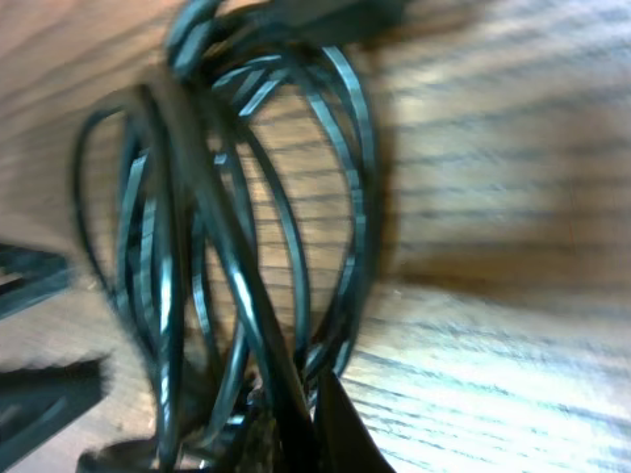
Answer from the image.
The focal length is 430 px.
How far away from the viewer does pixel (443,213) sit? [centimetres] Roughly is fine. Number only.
11

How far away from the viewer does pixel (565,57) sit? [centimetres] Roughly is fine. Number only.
9

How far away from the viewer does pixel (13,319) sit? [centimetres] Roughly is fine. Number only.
22

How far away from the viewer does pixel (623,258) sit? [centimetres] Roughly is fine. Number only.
9

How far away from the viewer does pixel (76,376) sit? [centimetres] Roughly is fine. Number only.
12

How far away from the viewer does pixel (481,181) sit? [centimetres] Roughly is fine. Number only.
10

